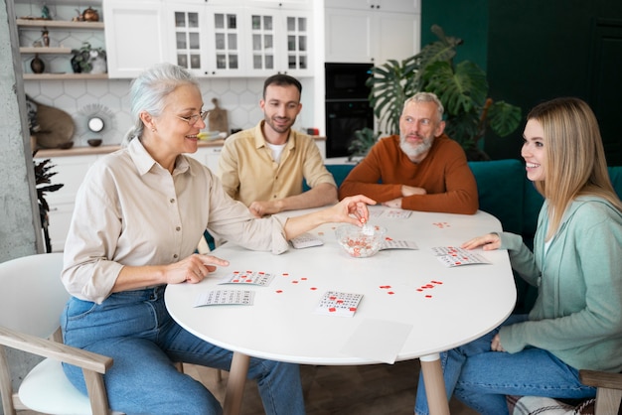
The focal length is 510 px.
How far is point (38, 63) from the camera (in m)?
4.750
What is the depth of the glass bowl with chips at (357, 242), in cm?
175.5
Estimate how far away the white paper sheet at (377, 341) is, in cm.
113.7
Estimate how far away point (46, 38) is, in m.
4.762
